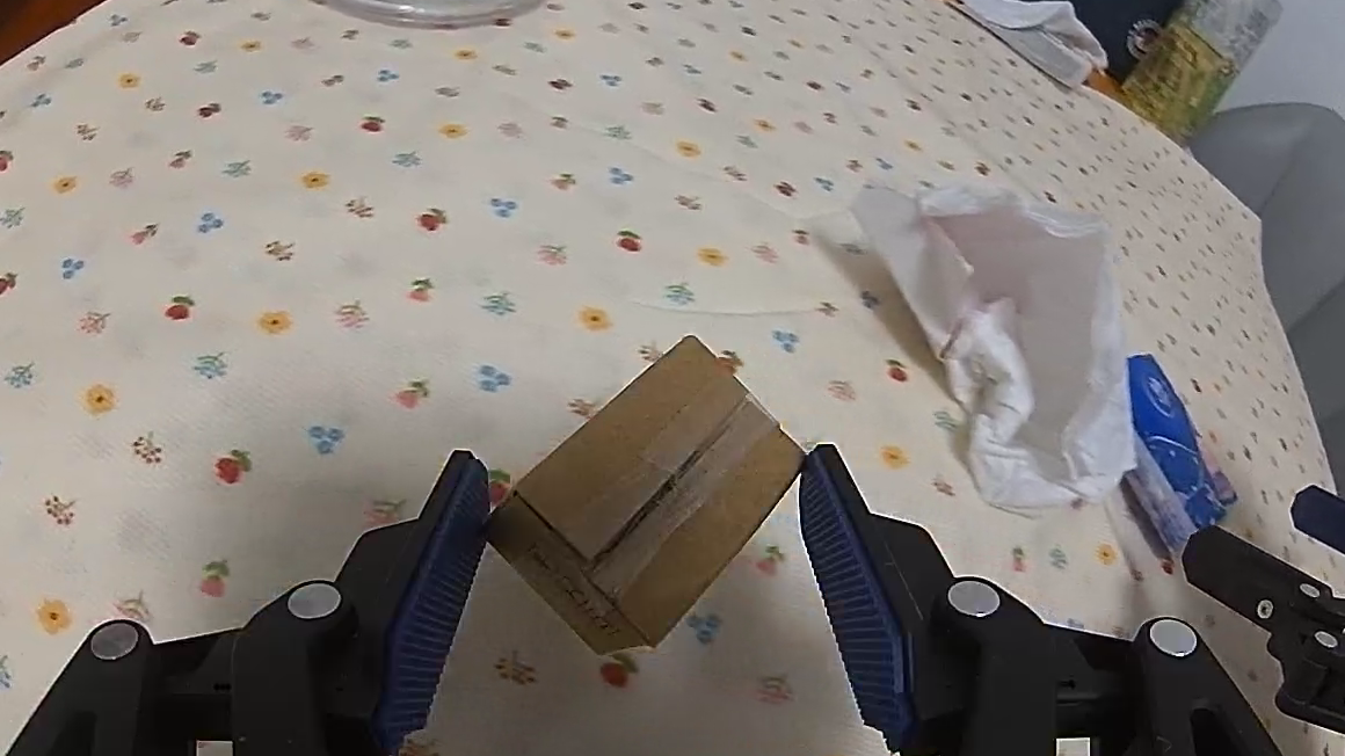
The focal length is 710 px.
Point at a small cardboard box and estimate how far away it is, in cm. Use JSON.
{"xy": [649, 508], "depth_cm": 10.4}
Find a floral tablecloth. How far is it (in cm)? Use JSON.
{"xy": [177, 262], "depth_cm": 15.5}
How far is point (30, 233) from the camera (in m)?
0.14
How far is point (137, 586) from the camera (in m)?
0.10
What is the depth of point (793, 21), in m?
0.35
